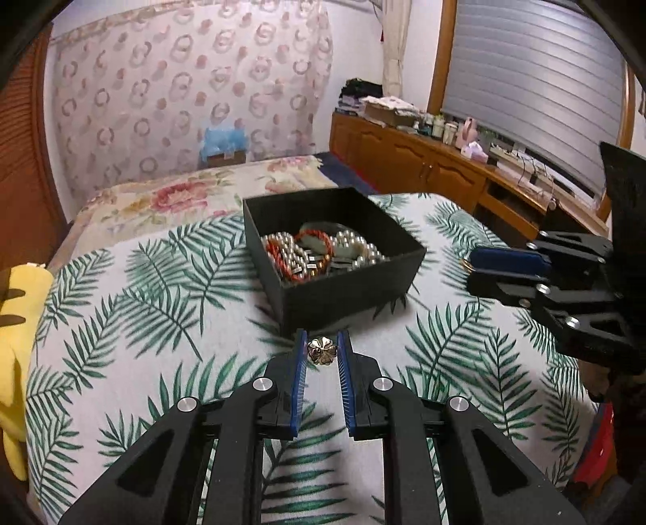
As seen in the photo, which lies farther from the camera: the point at [380, 396] or the point at [342, 318]? The point at [342, 318]
How far is it from the point at [317, 209] over to the point at [137, 322] in centimeters? About 21.8 cm
From where this photo was taken, how far away is the point at [317, 209] in centimeters? About 27.0 cm
How far is the point at [272, 240] from me, looking through this camera in centimeters? About 23.1 cm
